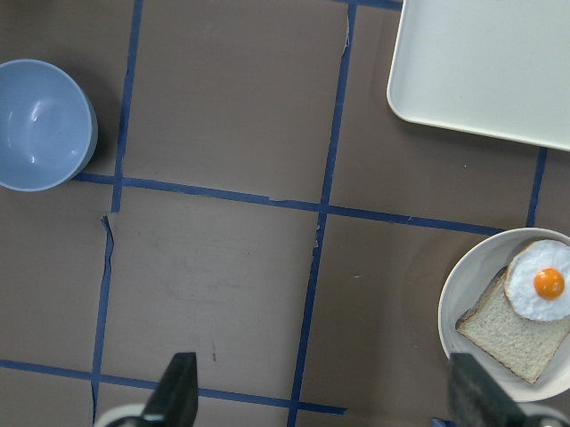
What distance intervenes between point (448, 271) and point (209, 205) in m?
0.291

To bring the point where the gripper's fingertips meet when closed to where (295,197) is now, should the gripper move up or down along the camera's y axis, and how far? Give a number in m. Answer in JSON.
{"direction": "up", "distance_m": 0.078}

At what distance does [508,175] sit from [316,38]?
0.892 feet

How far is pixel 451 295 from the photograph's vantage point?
1.541ft

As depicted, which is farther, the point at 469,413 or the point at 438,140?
the point at 438,140

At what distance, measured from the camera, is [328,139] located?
0.476 m

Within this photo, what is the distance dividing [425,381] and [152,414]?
0.458 metres

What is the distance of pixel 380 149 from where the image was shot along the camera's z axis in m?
0.476

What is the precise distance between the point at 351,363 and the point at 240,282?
164 millimetres

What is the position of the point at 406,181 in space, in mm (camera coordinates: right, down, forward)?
(138, -40, 479)

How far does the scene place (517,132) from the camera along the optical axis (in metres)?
0.472

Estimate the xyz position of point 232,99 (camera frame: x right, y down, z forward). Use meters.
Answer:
(-0.062, -0.133, 0.473)

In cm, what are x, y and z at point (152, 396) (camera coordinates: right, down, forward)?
(-3.8, 5.1, 11.7)

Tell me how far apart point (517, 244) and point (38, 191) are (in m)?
0.556

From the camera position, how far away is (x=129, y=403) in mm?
497

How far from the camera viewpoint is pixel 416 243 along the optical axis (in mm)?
483

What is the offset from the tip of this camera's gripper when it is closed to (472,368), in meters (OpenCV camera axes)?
(0.046, -0.009, -0.029)

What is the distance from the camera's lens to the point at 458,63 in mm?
468

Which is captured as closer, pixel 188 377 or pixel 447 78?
pixel 188 377

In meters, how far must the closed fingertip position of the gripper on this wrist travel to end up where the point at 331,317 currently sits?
0.338

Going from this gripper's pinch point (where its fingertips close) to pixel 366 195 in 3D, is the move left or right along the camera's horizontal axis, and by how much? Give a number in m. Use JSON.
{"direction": "right", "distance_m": 0.079}

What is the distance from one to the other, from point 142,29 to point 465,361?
0.478 m

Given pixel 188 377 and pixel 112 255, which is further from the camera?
pixel 112 255

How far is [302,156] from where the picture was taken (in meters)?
0.477

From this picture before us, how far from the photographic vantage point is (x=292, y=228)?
483mm
